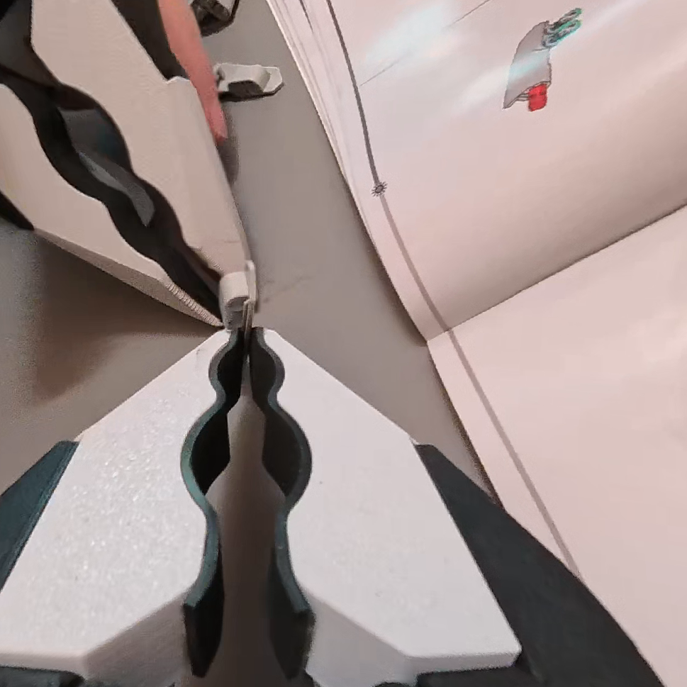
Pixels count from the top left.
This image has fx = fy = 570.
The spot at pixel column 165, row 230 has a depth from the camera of 200 millimeters.
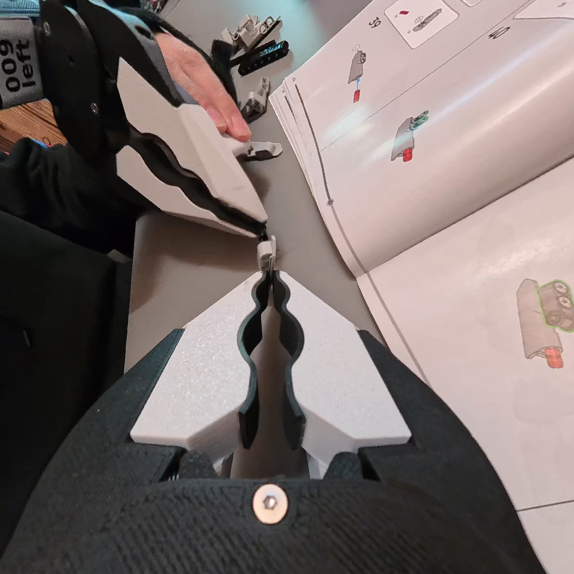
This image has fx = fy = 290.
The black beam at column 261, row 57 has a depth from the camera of 268 millimeters.
